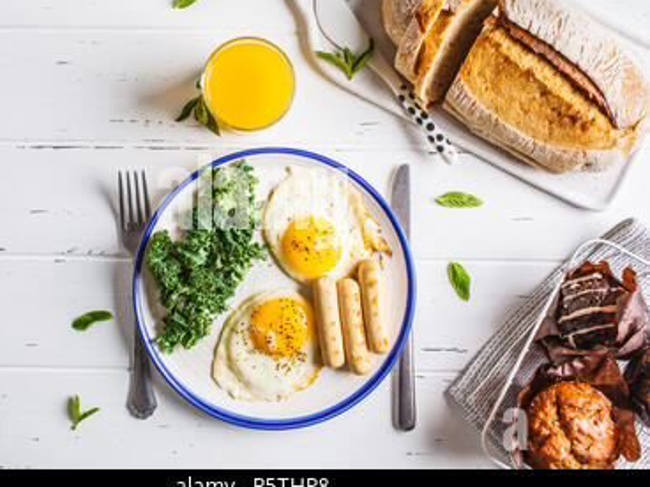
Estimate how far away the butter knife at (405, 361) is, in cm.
80.7
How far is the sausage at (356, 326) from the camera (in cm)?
78.1
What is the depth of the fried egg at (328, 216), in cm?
80.2
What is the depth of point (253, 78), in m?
0.776
